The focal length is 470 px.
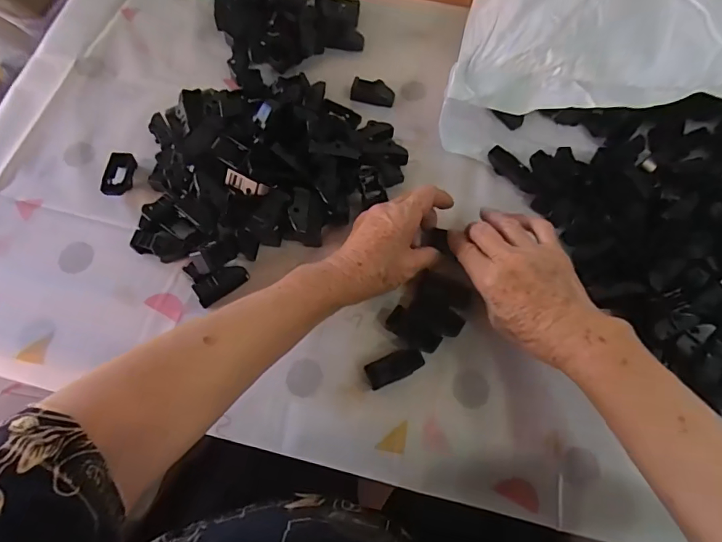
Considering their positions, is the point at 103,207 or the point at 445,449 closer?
the point at 445,449

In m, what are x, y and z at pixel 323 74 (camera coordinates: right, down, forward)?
(-0.045, -0.231, 0.550)

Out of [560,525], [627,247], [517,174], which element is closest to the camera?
[560,525]

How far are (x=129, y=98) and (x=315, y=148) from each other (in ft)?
0.76

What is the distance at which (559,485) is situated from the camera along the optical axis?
386 millimetres

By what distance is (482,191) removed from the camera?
49.5cm

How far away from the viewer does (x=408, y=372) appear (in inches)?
15.67

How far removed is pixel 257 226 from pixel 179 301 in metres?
0.10

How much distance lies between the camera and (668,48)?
40.7cm

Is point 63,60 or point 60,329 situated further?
point 63,60

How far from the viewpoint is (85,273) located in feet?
1.45

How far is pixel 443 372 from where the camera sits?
1.340 feet

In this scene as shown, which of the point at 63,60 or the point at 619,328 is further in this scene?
the point at 63,60

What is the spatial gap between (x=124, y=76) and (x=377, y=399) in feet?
1.49

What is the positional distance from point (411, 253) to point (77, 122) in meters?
0.38

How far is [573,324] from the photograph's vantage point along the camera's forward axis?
340 mm

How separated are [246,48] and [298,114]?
0.14m

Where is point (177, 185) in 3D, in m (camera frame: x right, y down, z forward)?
(-0.181, -0.085, 0.459)

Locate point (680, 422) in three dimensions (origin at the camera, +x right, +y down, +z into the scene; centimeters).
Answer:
(19.3, 9.1, 28.2)

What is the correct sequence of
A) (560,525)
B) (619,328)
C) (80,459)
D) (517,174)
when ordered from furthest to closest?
(517,174) → (560,525) → (619,328) → (80,459)

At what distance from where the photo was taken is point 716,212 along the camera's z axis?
43.7 centimetres

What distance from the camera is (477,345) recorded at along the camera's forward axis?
1.366 ft

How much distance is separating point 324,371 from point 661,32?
419 millimetres
